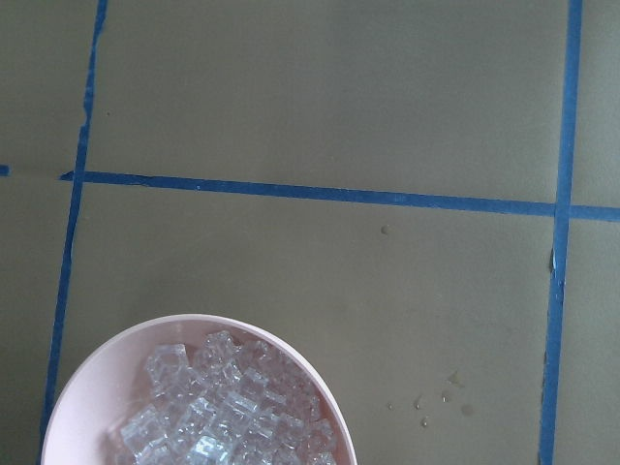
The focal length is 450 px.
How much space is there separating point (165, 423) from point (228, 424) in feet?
0.16

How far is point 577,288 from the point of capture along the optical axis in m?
0.33

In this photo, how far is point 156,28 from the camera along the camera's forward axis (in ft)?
1.31

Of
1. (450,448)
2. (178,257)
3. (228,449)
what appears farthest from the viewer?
(178,257)

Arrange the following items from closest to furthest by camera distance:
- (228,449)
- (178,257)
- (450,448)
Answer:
(228,449) < (450,448) < (178,257)

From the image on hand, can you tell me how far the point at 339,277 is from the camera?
361mm

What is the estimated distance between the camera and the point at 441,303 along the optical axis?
348 millimetres

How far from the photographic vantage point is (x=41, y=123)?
41.1 cm

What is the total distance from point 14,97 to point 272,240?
28.3 cm

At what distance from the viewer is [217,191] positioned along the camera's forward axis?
38.2 centimetres

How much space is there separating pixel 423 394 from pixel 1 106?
45.5 centimetres

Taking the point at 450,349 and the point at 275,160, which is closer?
the point at 450,349

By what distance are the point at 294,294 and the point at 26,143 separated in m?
0.28

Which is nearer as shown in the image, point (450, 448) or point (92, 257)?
point (450, 448)

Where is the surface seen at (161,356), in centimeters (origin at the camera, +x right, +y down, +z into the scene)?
(-11.1, 9.3, 33.2)

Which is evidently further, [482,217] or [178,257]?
[178,257]

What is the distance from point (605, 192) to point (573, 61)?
0.10m

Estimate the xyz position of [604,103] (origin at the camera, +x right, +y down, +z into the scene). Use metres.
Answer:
(0.223, -0.097, 0.339)

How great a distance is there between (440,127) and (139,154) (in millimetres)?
256

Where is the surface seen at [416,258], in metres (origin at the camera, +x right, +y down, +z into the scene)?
(0.083, 0.021, 0.353)

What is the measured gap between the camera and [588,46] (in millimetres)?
344

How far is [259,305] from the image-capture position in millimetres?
369

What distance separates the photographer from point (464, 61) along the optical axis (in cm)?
35.7
